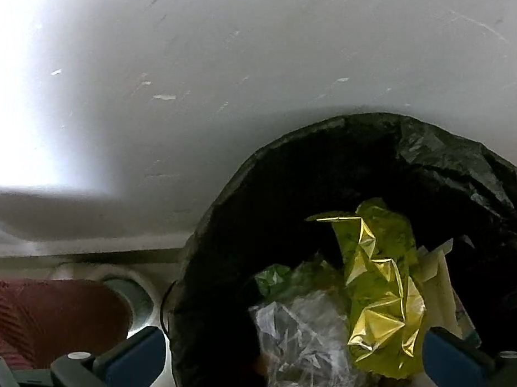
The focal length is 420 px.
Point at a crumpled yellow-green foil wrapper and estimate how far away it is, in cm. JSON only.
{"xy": [383, 302], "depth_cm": 23.0}
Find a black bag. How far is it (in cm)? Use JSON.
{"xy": [493, 191], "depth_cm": 24.7}
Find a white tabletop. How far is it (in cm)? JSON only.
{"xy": [299, 47], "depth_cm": 19.1}
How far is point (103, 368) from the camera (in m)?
0.094
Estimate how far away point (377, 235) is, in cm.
25.8
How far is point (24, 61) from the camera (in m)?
0.168
